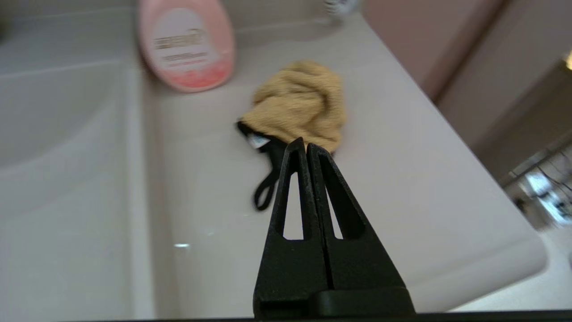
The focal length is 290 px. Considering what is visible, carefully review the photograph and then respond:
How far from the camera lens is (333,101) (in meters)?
0.315

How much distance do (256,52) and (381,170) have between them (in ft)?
0.889

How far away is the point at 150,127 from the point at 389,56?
0.380 meters

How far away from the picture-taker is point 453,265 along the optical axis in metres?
0.300

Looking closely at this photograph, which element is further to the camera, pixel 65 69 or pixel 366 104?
pixel 366 104

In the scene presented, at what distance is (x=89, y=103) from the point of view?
340 mm

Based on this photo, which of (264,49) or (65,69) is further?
(264,49)

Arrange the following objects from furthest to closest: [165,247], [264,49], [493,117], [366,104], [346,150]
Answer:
[493,117]
[264,49]
[366,104]
[346,150]
[165,247]

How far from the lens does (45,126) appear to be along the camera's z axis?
341 millimetres

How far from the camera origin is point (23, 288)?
29.6 centimetres

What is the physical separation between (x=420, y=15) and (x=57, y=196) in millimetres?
706

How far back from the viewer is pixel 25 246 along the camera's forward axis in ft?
1.056

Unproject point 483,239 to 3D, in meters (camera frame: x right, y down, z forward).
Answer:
(0.217, 0.085, 0.316)

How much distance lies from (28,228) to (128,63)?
8.87 inches

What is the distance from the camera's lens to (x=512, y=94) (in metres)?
0.662

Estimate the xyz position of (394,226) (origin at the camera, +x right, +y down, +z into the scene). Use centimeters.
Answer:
(11.9, 7.1, 32.0)

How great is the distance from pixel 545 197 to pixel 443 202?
1.280 meters

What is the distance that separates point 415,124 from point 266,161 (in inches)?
8.47

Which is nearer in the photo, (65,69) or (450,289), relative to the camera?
(450,289)

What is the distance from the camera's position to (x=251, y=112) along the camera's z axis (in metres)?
0.330

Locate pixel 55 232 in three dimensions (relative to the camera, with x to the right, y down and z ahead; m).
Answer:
(-0.265, 0.080, 0.326)

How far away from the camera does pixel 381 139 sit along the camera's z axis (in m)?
0.381

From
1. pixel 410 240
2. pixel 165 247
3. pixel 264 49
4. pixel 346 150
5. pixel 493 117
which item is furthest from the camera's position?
pixel 493 117
